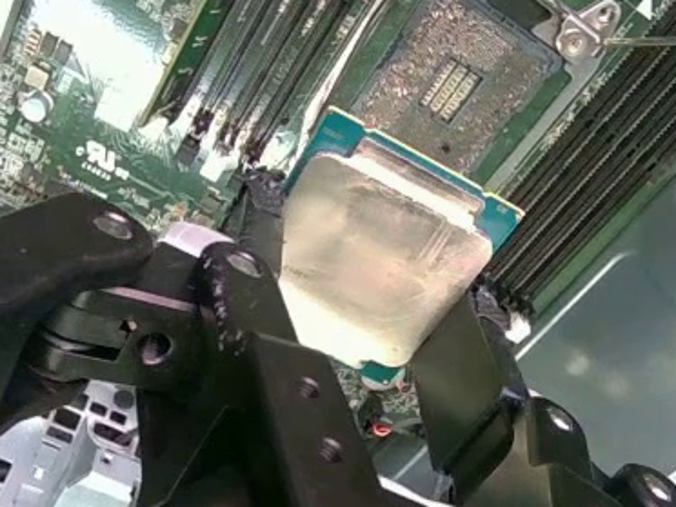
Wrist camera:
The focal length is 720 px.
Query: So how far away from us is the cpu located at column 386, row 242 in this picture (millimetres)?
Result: That's 144 mm.
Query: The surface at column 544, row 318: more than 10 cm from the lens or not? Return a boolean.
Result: true
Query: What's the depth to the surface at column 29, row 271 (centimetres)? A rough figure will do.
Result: Roughly 9 cm.
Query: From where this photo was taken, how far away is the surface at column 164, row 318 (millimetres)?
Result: Close to 103 mm.
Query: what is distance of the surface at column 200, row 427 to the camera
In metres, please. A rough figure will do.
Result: I'd say 0.09 m.
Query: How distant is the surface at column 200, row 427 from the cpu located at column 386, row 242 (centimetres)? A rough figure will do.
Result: Estimated: 6 cm.
